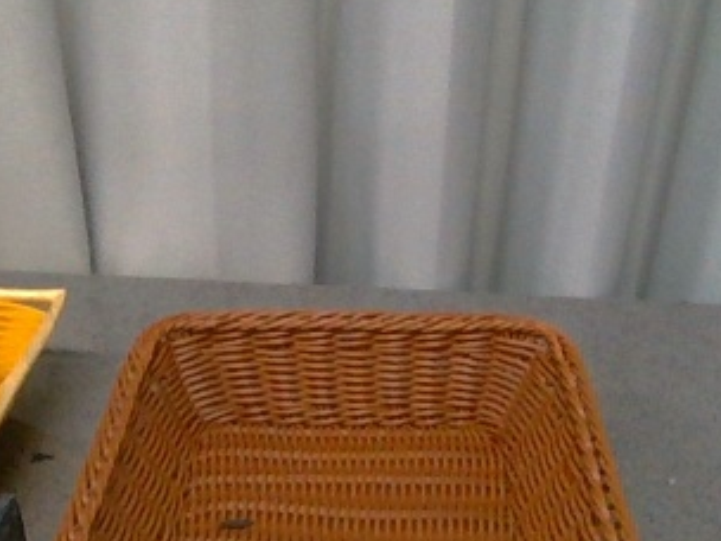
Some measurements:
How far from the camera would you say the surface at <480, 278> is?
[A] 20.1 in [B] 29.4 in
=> B
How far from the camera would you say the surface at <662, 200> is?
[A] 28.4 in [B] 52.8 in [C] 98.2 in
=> A
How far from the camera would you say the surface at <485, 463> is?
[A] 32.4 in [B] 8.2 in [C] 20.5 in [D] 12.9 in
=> C
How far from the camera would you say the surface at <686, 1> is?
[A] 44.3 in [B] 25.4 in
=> B
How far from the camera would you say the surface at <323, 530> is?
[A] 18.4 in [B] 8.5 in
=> A
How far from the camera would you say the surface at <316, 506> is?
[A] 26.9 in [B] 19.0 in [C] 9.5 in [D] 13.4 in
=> B
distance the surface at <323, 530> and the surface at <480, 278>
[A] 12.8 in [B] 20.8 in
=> A
